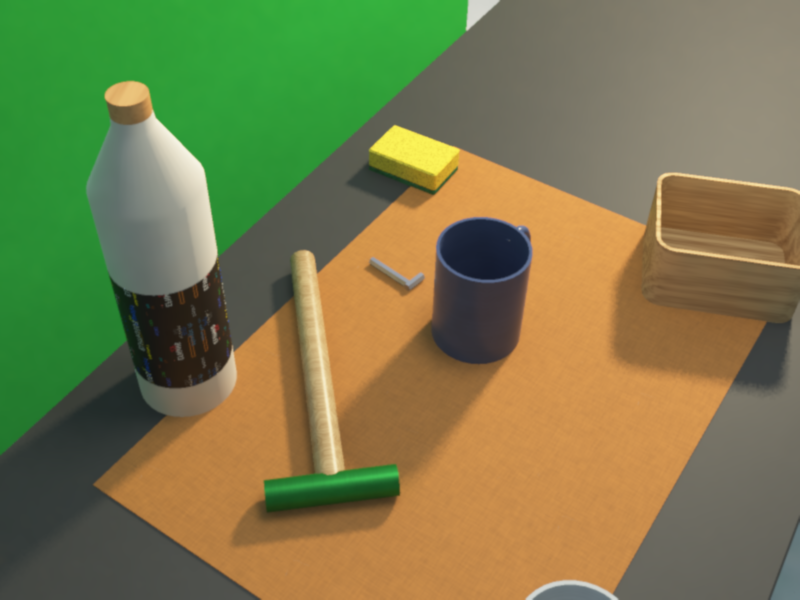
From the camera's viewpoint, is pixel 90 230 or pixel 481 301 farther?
pixel 90 230

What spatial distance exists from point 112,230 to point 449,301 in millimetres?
306

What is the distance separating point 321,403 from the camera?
0.855m

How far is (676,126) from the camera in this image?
119.7 centimetres

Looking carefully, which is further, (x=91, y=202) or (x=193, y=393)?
(x=193, y=393)

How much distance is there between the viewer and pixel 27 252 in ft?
3.463

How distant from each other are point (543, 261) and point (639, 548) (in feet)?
1.108

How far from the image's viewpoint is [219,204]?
1.340 m

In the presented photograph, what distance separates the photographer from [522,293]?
2.892 feet

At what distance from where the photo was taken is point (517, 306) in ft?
2.911

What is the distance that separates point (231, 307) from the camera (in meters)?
0.972

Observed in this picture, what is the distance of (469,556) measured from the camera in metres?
0.782

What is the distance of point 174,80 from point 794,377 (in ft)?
2.482

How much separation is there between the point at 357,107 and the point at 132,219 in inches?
35.91

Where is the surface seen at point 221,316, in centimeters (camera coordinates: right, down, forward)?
(-15.1, 1.4, 82.9)

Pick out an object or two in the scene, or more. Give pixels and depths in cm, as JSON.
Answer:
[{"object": "bin", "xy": [727, 232], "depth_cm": 104.7}, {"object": "hex key", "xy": [396, 275], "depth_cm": 99.4}]

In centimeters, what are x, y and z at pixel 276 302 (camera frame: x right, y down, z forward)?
(-12.3, 0.2, 97.7)

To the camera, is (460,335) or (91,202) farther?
(460,335)
